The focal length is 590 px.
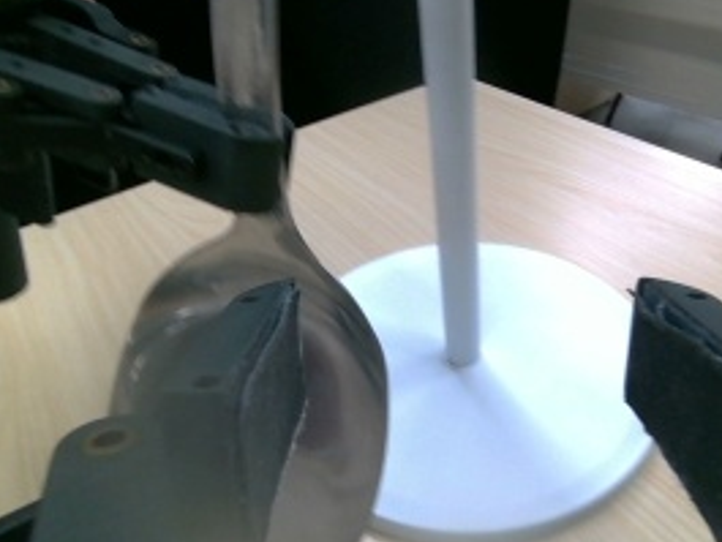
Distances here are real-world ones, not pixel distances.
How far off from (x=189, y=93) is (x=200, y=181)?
0.03 m

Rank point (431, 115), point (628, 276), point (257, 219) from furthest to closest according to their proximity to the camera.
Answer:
point (628, 276) > point (431, 115) > point (257, 219)

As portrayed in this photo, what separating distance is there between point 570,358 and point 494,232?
14.5 cm

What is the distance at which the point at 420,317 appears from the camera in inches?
13.70

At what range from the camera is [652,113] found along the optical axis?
174.7cm

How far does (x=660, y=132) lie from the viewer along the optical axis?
1.65 m

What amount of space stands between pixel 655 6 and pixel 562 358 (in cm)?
142.0

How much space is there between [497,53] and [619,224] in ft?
2.73

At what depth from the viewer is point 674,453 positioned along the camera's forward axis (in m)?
0.08

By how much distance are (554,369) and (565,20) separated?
3.723ft

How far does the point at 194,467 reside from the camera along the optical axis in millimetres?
68

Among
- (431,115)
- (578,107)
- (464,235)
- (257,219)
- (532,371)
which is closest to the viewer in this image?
(257,219)

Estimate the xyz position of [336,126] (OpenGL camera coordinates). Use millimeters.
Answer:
(-24, 149, -618)

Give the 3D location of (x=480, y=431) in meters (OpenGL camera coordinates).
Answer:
(0.057, -0.077, -0.277)

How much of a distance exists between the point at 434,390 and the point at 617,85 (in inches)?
60.67

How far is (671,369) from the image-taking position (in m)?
0.08

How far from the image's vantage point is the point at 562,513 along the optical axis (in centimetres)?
23.6

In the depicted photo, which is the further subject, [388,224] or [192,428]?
[388,224]

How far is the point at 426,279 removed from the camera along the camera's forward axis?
37.4cm

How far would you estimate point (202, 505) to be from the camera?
68mm

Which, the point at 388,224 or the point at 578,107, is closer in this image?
the point at 388,224

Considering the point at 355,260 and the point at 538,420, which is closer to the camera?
the point at 538,420

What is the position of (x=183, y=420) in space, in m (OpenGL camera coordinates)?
(-0.019, -0.016, -0.067)
